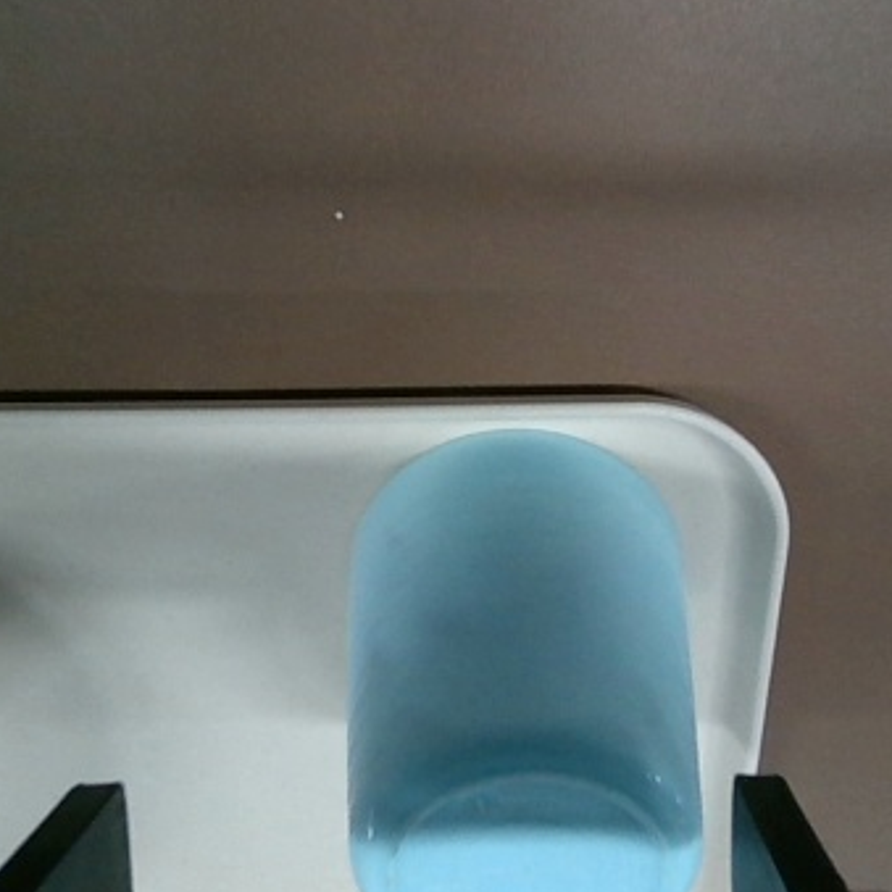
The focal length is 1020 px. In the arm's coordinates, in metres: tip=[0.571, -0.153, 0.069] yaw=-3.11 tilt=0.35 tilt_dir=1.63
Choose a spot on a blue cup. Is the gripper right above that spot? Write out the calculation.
Blue cup: pixel (524, 711)
Spot straight below the gripper: (436, 799)
Gap right in the image ≈ 0.015 m
Gap up in the image ≈ 0.023 m
Image right, in the arm's axes = (cos(yaw), sin(yaw)) = (cos(-3.11), sin(-3.11)) = (-1.000, -0.032)
Image up, in the arm's axes = (-sin(yaw), cos(yaw)) = (0.032, -1.000)
Move = gap right × image right + gap up × image up = 0.015 × (-1.000, -0.032) + 0.023 × (0.032, -1.000) = (-0.014, -0.023) m
Goal = tip + move = (0.571, -0.153) + (-0.014, -0.023) = (0.557, -0.176) m
Distance to move = √((-0.014)² + (-0.023)²) = 0.027 m
Lined up (within 0.02 m)? 0.027 ≥ 0.02, so no
